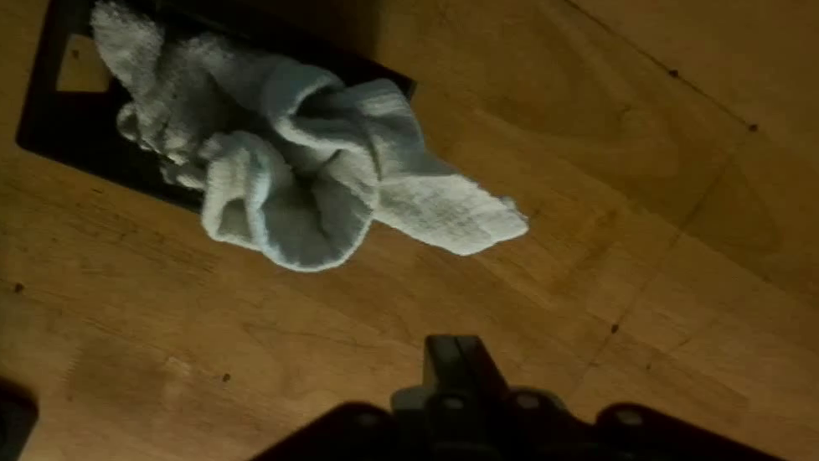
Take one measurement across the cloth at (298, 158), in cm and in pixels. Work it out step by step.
Physical span ≈ 7.1 cm
Edges: (269, 258), (324, 70)
Span in the image = √((324 − 269)² + (258 − 70)²) = 196 px
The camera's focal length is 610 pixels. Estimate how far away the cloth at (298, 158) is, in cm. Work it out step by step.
Depth = focal length × physical span / span in the image = 610 × 7.1 / 196 = 22.1 cm
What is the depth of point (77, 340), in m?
0.393
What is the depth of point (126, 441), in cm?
41.7
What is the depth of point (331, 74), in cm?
22.7
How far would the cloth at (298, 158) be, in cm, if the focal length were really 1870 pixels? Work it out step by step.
Depth = focal length × physical span / span in the image = 1870 × 7.1 / 196 = 67.7 cm
